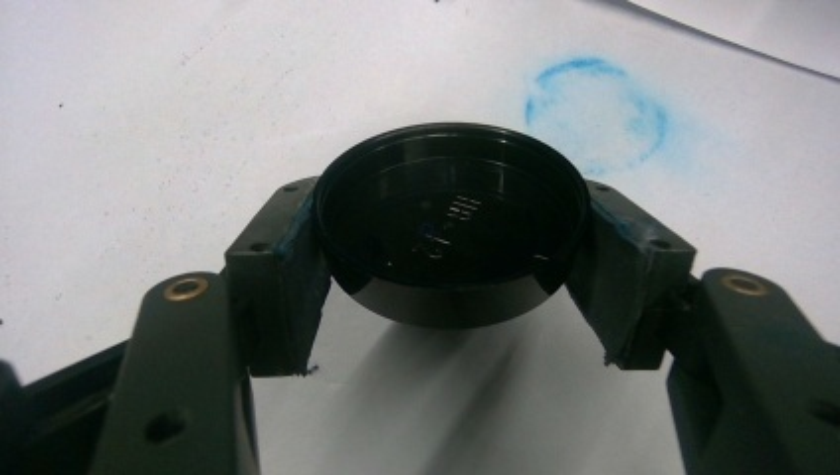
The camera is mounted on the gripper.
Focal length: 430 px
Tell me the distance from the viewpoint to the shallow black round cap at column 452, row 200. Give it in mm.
approx. 99 mm
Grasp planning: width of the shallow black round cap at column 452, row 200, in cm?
approx. 4.9 cm
